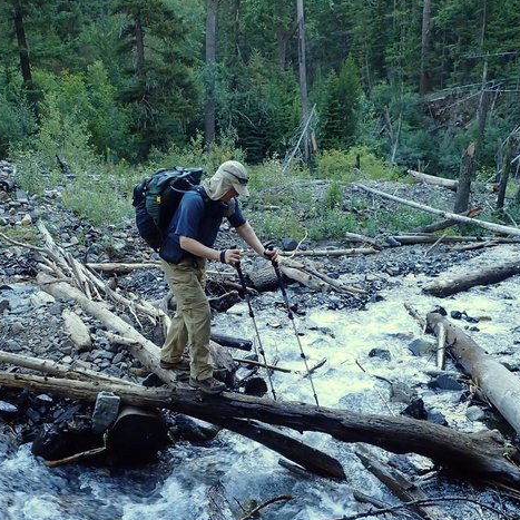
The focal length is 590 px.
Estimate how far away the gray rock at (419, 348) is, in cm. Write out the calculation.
Edges: (407, 347), (435, 347)
Actual size ≈ 36.6 cm
Size in the image = 435 − 407 = 28 px
Distance from the camera = focal length × actual size ÷ size in the image = 590 × 36.6 ÷ 28 = 771.2 cm
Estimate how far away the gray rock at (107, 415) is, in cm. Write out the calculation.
Edges: (110, 392), (100, 433)
Actual size ≈ 38.4 cm
Size in the image = √((110 − 100)² + (433 − 392)²) = 42 px
Distance from the camera = focal length × actual size ÷ size in the image = 590 × 38.4 ÷ 42 = 539.4 cm
